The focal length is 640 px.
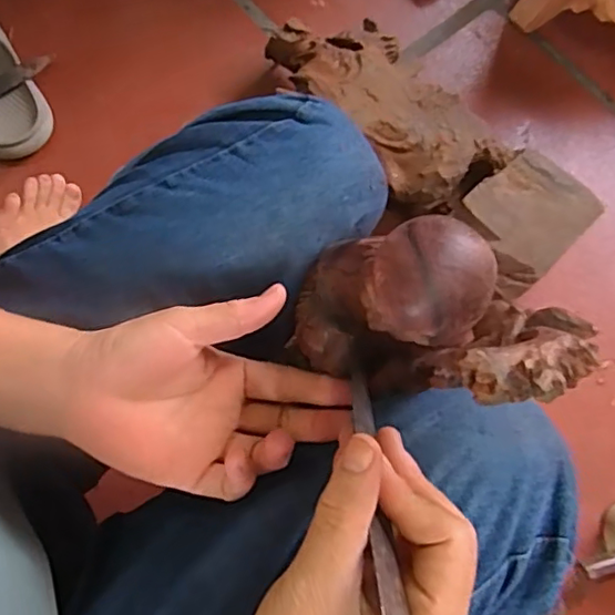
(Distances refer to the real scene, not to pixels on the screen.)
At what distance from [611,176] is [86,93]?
0.618 m

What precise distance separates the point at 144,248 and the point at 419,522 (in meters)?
0.197

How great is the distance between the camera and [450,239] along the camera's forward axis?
0.826 feet

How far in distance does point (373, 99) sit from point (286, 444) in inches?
17.20

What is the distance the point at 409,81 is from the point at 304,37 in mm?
131

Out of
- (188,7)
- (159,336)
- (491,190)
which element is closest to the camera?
(159,336)

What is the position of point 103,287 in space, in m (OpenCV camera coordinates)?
(-0.114, -0.012, 0.344)

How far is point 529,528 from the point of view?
325 mm

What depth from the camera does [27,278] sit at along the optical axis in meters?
0.360

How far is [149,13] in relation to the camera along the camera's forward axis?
28.96 inches

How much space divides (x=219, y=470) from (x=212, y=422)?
0.079 ft

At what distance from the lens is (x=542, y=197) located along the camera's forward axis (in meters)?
0.623

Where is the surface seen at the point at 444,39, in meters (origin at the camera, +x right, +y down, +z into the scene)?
(0.169, -0.336, 0.778)

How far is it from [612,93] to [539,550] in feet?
2.184

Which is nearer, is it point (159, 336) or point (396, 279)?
point (396, 279)

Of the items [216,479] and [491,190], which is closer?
[216,479]

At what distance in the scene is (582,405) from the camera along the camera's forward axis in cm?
67.0

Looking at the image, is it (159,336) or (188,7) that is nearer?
(159,336)

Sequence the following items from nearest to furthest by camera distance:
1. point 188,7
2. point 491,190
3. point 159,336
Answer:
point 159,336 < point 491,190 < point 188,7

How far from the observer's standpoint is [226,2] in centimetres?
74.6

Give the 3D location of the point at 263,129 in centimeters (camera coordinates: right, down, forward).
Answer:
(-2.6, -10.3, 35.5)

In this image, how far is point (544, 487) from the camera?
33.1cm

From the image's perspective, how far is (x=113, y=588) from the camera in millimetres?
361
